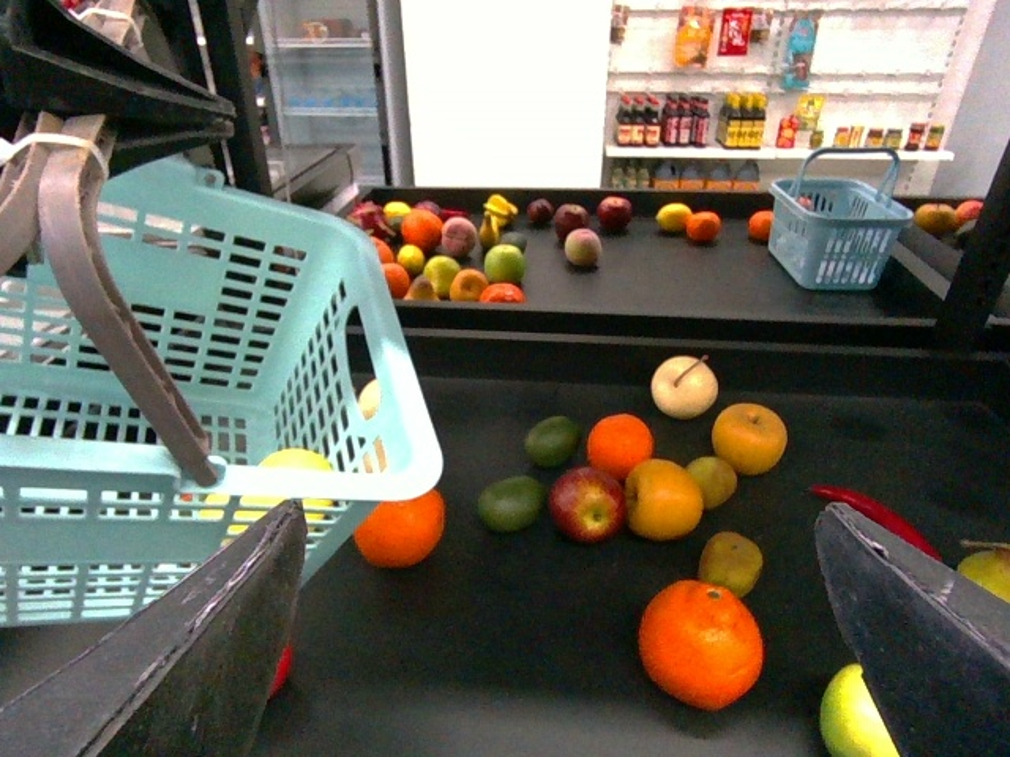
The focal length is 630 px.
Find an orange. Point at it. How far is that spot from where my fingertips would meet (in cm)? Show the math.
Where the fingertips would meet: at (554, 527), depth ≈ 10.0 cm
Orange: at (699, 634), depth ≈ 47.2 cm
Forward = object depth − fingertip depth = 47.2 − 10.0 = 37.2 cm
Right of the fingertips ≈ 13.9 cm
Down from the fingertips ≈ 16.5 cm
Straight-line distance = √(forward² + right² + down²) = √(37.2² + 13.9² + 16.5²) = 43.0 cm
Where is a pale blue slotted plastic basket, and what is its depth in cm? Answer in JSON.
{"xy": [246, 287], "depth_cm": 49.4}
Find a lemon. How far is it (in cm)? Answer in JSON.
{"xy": [674, 213], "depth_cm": 150.8}
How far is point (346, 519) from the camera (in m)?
0.348
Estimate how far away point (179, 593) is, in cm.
7.7
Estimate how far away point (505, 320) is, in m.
1.016
